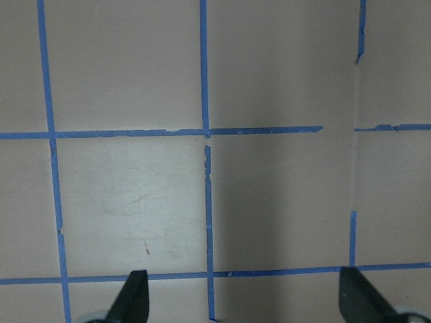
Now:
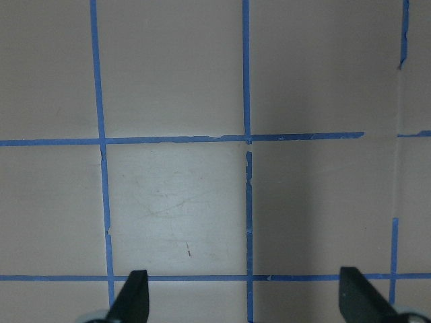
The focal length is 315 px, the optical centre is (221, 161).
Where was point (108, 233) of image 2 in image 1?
[60, 232]
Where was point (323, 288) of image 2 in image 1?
[285, 282]
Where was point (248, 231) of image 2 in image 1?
[208, 227]
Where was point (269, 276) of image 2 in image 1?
[229, 273]
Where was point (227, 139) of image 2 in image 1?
[185, 133]
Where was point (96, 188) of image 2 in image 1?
[46, 185]
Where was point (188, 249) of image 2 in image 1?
[146, 248]
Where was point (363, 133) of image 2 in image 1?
[321, 127]
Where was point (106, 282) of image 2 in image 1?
[59, 284]
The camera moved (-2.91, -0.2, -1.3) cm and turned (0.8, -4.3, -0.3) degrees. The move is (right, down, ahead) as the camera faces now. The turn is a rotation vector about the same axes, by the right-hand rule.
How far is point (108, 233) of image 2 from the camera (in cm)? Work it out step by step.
Match in image 1: (60, 232)
Lens distortion: small
Without the rotation = (60, 232) rotated by (-0.8, 4.3, 0.3) degrees = (88, 233)
Disparity in x = 88 - 108 = -20 px
Pixels from centre = 88 - 221 = -133 px
Depth = (focal length · move right - pixels from centre · move ahead) / disparity = (315 · (-2.91) - (-133) · (-1.3)) / (-20) = (-916.65 - 172.9) / (-20) = -1089.55 / (-20) = 54.5 cm
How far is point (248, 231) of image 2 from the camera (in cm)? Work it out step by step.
Match in image 1: (208, 227)
Lens distortion: small
Without the rotation = (208, 227) rotated by (-0.8, 4.3, 0.3) degrees = (231, 232)
Disparity in x = 231 - 248 = -17 px
Pixels from centre = 231 - 221 = 10 px
Depth = (focal length · move right - pixels from centre · move ahead) / disparity = (315 · (-2.91) - 10 · (-1.3)) / (-17) = (-916.65 - (-13)) / (-17) = -903.65 / (-17) = 53.2 cm
